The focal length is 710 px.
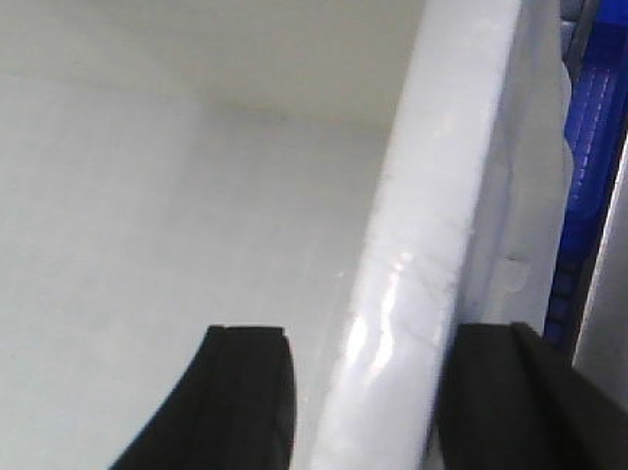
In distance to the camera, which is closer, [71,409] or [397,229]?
[397,229]

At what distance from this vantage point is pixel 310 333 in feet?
1.13

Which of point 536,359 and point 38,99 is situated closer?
point 536,359

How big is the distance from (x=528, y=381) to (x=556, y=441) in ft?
0.05

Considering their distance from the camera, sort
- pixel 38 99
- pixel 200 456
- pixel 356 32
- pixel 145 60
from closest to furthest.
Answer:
pixel 200 456
pixel 356 32
pixel 145 60
pixel 38 99

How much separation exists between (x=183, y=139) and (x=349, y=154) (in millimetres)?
94

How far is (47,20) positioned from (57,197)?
0.334 feet

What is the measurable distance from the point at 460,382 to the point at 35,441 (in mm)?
325

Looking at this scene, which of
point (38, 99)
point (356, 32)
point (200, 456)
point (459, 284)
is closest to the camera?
point (200, 456)

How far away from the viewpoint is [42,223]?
0.41 metres

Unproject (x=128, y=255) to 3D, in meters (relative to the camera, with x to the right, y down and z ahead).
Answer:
(-0.097, 0.010, 0.384)

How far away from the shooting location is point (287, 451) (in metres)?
0.11

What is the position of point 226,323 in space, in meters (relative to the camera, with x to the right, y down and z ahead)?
(-0.042, 0.043, 0.358)

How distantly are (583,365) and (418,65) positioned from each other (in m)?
0.29

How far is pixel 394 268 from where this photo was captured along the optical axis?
0.11m

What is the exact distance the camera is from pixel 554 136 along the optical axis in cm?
25.8

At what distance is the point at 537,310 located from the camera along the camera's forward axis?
0.877 ft

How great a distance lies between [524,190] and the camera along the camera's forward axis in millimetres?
198

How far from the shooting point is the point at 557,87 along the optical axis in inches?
9.38

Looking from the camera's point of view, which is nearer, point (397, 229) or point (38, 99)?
point (397, 229)

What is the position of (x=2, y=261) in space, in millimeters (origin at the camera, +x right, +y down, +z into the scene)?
(-170, 14, 409)

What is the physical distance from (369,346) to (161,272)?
0.928 feet

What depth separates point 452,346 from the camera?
0.352 feet
